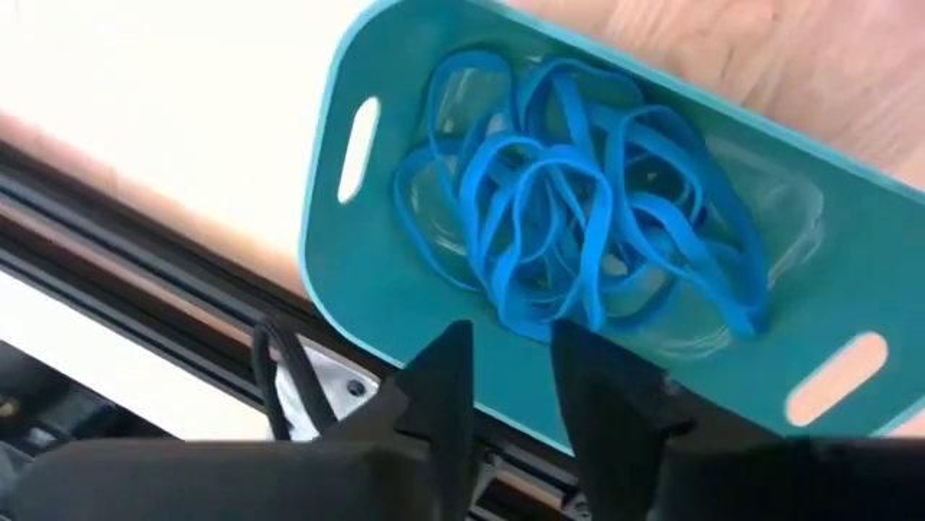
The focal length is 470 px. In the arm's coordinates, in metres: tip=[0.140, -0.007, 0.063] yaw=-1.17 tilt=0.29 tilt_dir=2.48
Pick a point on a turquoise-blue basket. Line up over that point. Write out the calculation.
Turquoise-blue basket: at (580, 248)
Where the gripper would land: (535, 259)
Offset right in the image ~ 0.014 m
Offset up in the image ~ 0.003 m
Image right, in the arm's axes = (cos(yaw), sin(yaw)) = (cos(-1.17), sin(-1.17)) = (0.390, -0.921)
Image up, in the arm's axes = (-sin(yaw), cos(yaw)) = (0.921, 0.390)
Move = offset right * image right + offset up * image up = 0.014 * (0.390, -0.921) + 0.003 * (0.921, 0.390) = (0.008, -0.012) m
Target = tip + move = (0.140, -0.007) + (0.008, -0.012) = (0.148, -0.019) m
Length of the move = sqrt(0.008**2 + (-0.012)**2) = 0.014 m
Lined up already (within 0.02 m)? 0.014 < 0.02, so yes
